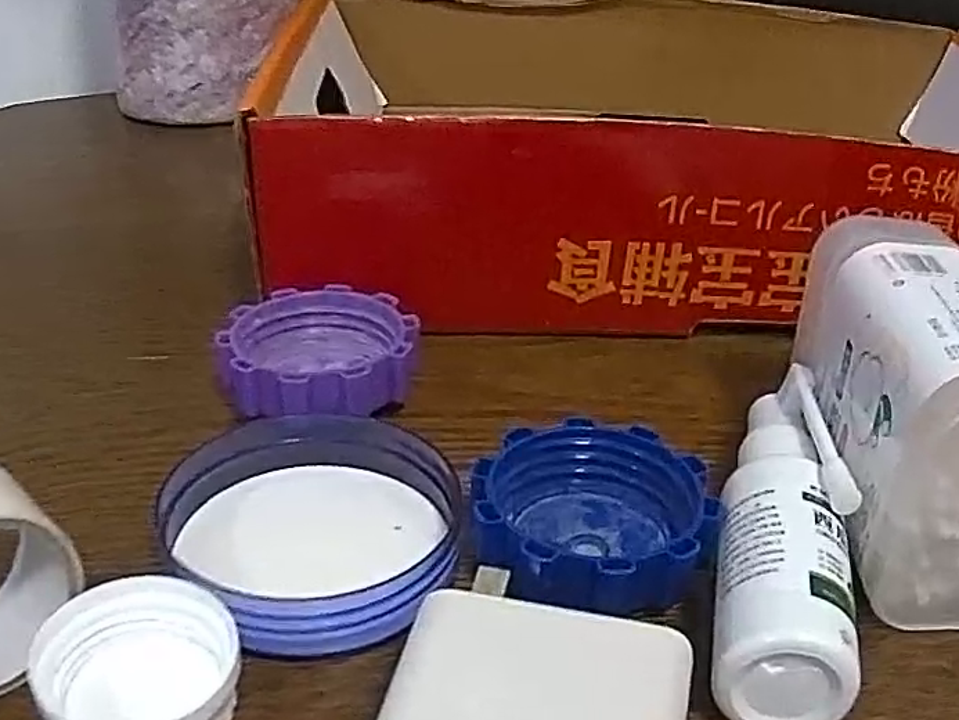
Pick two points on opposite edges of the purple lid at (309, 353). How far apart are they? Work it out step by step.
Real size ≈ 5.4 cm
Edge pixels: (212, 354), (418, 352)
Apparent size = √((418 − 212)² + (354 − 352)²) = 206 px
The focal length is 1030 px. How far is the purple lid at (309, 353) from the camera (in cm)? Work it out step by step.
Depth = focal length × real size ÷ apparent size = 1030 × 5.4 ÷ 206 = 27.0 cm
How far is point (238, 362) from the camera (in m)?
0.264
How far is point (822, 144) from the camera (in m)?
0.259
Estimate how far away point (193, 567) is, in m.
0.227
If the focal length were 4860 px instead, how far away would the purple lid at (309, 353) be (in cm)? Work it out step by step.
Depth = focal length × real size ÷ apparent size = 4860 × 5.4 ÷ 206 = 127.4 cm
